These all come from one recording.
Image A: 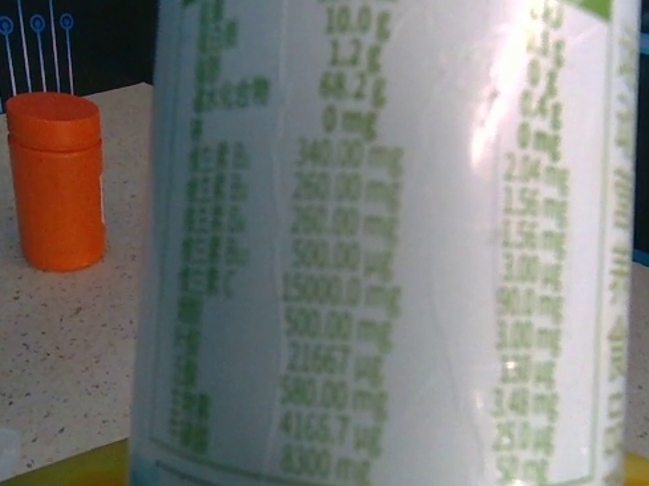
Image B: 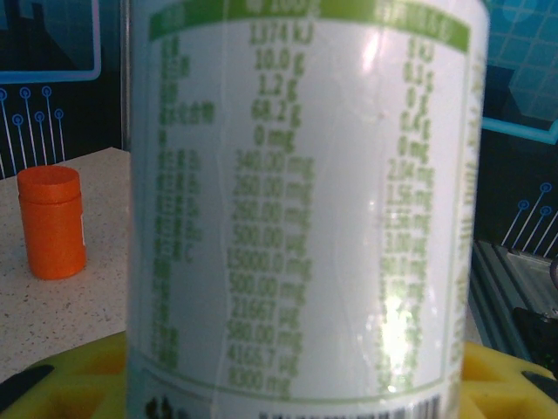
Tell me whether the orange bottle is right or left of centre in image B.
left

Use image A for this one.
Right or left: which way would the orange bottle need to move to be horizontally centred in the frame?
right

